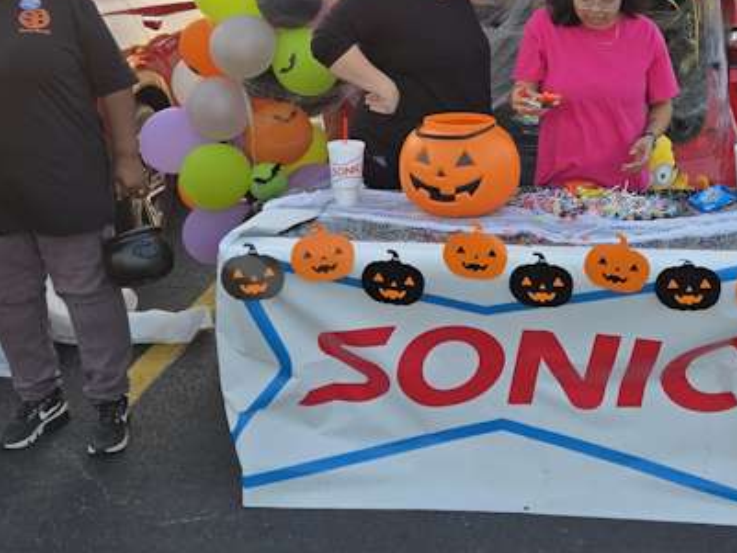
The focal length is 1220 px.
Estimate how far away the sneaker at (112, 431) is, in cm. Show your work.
Edges: (117, 399), (107, 458)
Actual size parallel to the image plane ≈ 18.5 cm
Apparent size = √((117 − 107)² + (458 − 399)²) = 60 px
Depth = focal length × actual size / apparent size = 1220 × 18.5 / 60 = 376.2 cm
